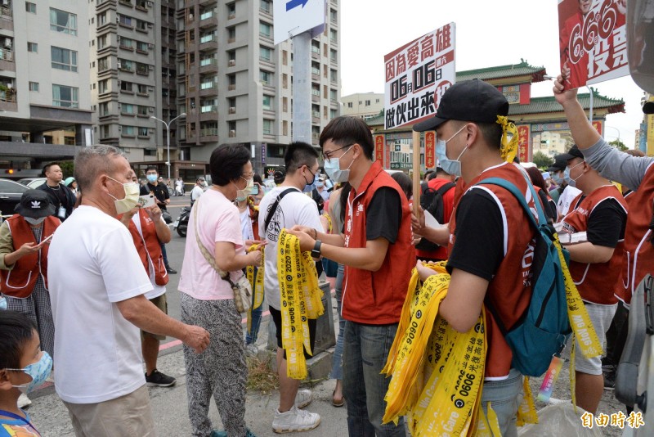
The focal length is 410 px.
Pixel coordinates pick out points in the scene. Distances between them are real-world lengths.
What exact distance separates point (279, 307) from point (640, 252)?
2.47 metres

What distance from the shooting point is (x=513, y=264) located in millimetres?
1605

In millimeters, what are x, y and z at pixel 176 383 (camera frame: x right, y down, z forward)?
(-1475, 1611, 4051)

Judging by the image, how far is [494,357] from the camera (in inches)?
65.9

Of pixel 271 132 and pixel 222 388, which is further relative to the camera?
pixel 271 132

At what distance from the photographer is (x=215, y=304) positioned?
2.91 metres

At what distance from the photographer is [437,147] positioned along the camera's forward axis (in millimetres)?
2137

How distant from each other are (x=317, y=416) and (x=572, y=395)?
1983 millimetres

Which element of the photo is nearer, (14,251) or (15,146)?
(14,251)

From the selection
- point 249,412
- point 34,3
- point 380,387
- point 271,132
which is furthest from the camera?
point 271,132

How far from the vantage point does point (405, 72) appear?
4039 mm

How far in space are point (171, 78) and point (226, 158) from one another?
198 feet

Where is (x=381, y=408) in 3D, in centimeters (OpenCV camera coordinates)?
(30, 105, 230)

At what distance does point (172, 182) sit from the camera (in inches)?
1943

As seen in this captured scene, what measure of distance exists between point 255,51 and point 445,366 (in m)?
49.0

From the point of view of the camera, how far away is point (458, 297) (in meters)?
1.57

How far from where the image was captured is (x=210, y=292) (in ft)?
9.55

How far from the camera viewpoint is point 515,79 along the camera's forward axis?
1359 inches

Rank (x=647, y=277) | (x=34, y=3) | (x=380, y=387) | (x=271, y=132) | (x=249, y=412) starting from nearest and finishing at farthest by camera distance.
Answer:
(x=647, y=277)
(x=380, y=387)
(x=249, y=412)
(x=34, y=3)
(x=271, y=132)

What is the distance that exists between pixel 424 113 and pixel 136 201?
262cm

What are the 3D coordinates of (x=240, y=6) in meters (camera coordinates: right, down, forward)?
(-9.74, -23.95, 46.75)

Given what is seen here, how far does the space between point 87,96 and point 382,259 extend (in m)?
43.1

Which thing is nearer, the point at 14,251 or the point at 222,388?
the point at 222,388
